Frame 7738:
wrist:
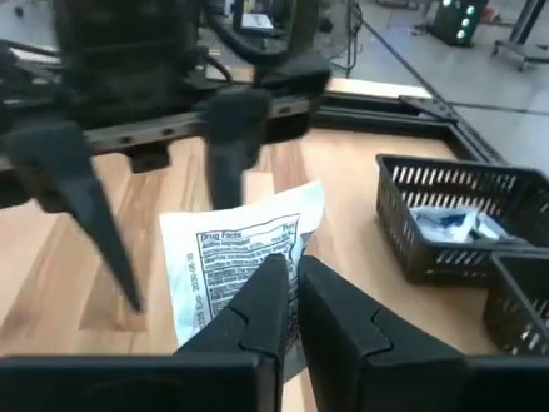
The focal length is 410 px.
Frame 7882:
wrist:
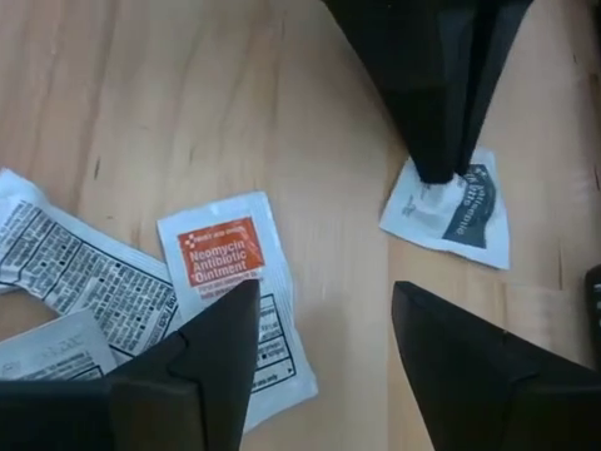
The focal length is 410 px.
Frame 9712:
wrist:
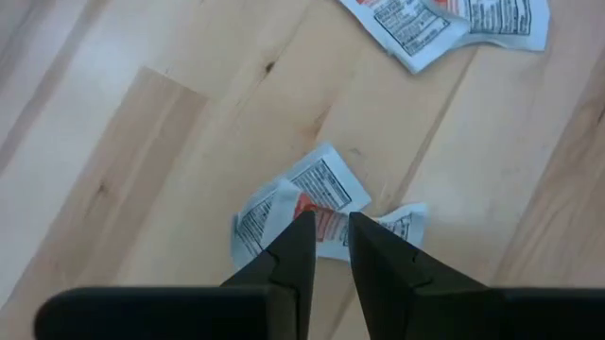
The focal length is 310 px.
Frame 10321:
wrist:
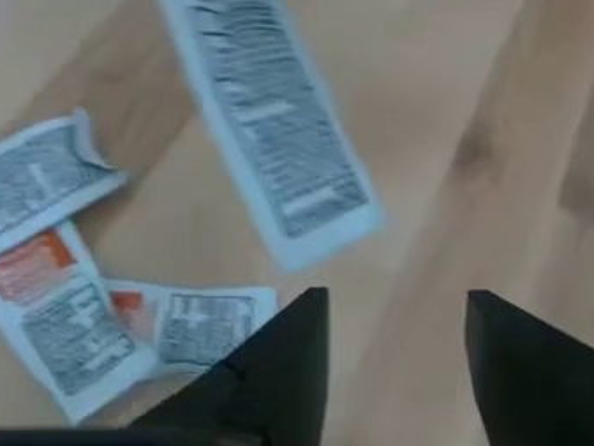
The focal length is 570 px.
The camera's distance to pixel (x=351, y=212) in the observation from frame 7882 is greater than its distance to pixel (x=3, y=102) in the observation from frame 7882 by 1.4 inches.
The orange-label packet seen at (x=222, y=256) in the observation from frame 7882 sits 4.5 inches from the camera.
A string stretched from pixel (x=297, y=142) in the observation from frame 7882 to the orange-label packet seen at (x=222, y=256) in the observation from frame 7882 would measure 1.9 inches.
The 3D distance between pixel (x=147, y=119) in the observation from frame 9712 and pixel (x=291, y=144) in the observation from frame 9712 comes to 2.6 inches.
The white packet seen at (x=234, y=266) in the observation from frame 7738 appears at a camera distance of 4.3 inches.
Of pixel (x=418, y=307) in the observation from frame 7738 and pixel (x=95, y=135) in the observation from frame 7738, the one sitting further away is pixel (x=418, y=307) in the observation from frame 7738.
